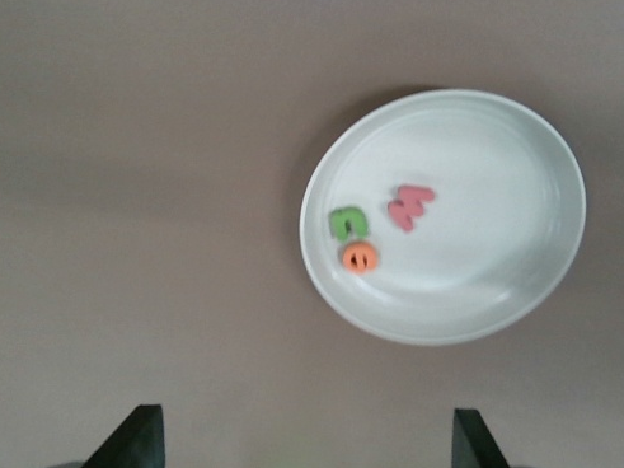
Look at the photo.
Which is the more faraway one, pixel (x=10, y=183) or pixel (x=192, y=382)?

pixel (x=192, y=382)

Next, the distance between pixel (x=374, y=219) and pixel (x=276, y=218). Report lengths in mm. Leave out the unit.

73

Under 200 mm from the camera, pixel (x=374, y=219)? Yes or no?

no

quick check: pixel (x=562, y=401) or pixel (x=276, y=218) closer to cam?

pixel (x=276, y=218)

From this vantage point, how far off is pixel (x=24, y=69)? Report lengths in mm. Leave out the unit.

331

depth of pixel (x=407, y=313)
Report lengths in mm. Leave out the unit.

391

Compute the norm of the vector from pixel (x=407, y=313) to pixel (x=10, y=183). Report lengths in mm. Leave out the unit.

313

